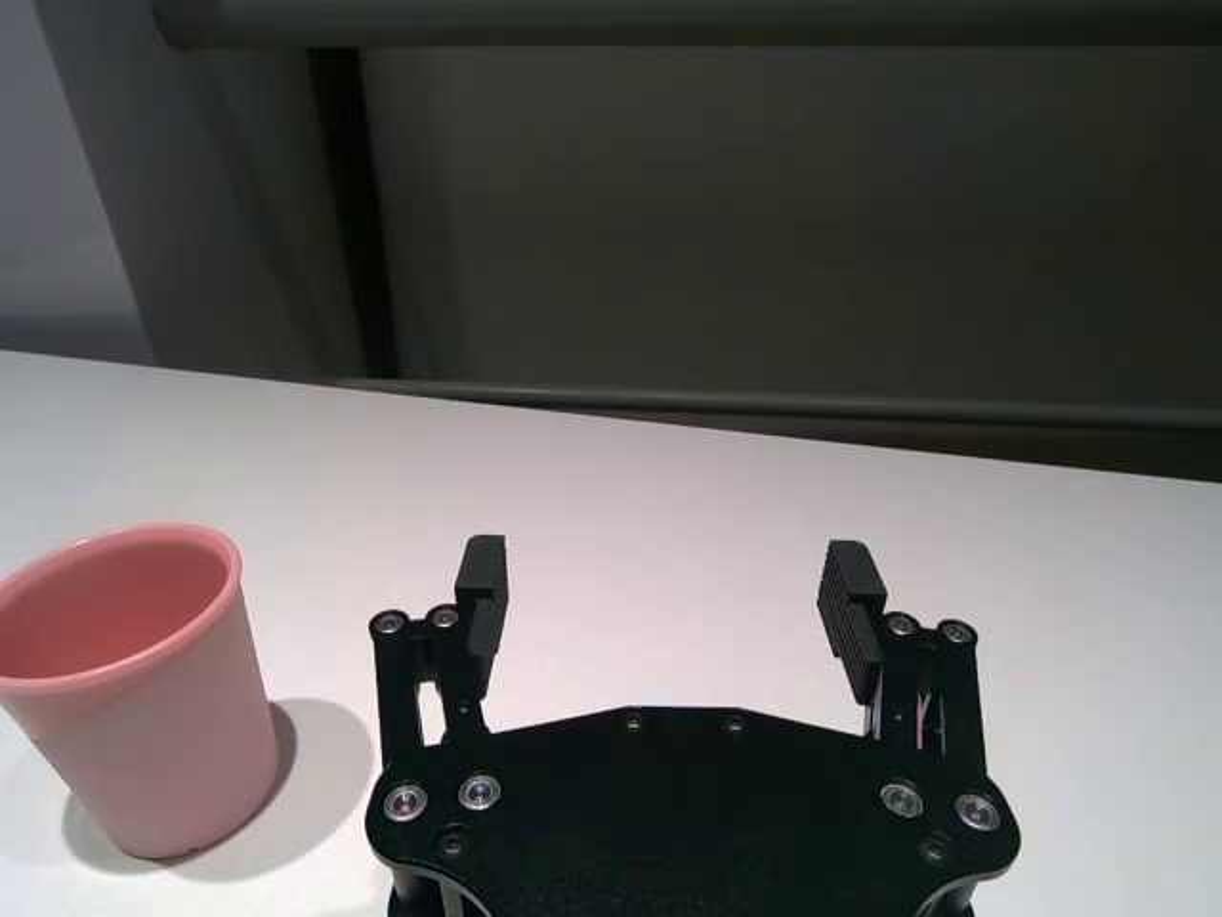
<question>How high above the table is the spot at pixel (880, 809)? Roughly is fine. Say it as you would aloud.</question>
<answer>Thirteen centimetres.</answer>
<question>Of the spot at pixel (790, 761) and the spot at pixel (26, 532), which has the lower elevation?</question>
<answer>The spot at pixel (26, 532).</answer>
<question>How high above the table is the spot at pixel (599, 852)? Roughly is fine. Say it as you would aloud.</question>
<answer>Thirteen centimetres.</answer>
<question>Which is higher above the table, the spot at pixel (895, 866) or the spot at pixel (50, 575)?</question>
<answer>The spot at pixel (895, 866).</answer>
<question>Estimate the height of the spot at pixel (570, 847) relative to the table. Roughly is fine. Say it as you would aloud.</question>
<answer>Thirteen centimetres.</answer>
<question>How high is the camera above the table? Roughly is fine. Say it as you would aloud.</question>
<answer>Twenty-two centimetres.</answer>
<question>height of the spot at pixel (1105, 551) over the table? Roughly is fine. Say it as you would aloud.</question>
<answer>Zero centimetres.</answer>
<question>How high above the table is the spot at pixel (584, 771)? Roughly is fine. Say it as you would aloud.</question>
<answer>Thirteen centimetres.</answer>
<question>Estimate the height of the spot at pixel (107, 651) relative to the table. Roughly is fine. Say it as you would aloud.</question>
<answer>Five centimetres.</answer>
